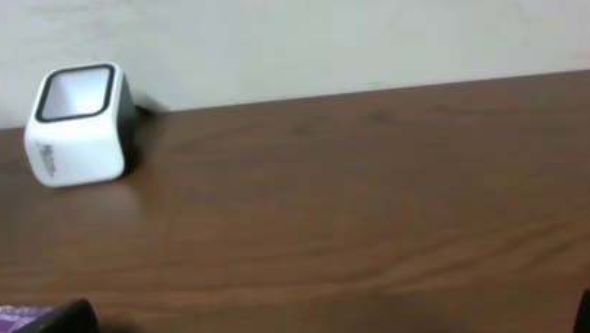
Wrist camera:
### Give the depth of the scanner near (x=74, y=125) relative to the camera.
About 18.0 inches.

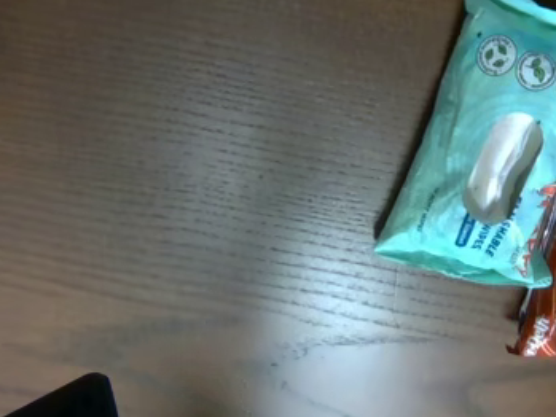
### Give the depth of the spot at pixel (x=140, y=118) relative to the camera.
About 9.2 inches.

